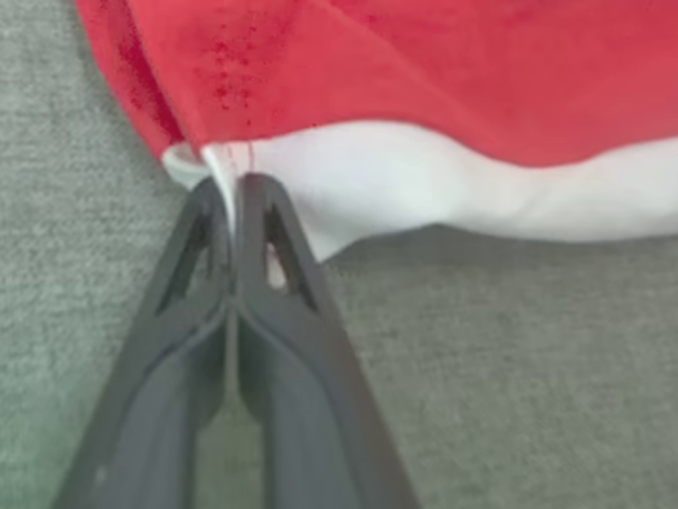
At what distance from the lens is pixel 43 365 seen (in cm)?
9.3

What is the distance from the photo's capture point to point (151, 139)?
10.9cm

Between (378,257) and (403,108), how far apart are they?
0.025 metres

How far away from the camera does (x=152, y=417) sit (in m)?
0.071

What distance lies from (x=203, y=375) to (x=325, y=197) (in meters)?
0.042

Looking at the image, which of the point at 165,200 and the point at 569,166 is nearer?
the point at 165,200

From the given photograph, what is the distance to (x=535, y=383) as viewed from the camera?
0.410 feet

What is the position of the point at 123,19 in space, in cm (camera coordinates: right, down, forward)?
(-3.4, -3.7, 11.1)

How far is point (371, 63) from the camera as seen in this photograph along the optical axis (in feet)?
0.405

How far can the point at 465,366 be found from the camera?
12.0cm

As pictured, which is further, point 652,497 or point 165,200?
point 652,497

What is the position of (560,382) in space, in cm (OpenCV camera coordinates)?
(3.5, 2.0, 12.7)

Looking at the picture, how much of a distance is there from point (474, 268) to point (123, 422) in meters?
0.072

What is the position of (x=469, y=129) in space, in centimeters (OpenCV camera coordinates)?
(2.2, -2.1, 13.1)

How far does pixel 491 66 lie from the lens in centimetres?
14.2

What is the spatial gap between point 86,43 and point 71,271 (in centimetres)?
3.7

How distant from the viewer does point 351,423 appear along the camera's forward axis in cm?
7.1

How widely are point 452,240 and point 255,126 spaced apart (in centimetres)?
3.8

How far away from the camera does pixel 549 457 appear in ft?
0.400

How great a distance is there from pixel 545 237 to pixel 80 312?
7.8 centimetres
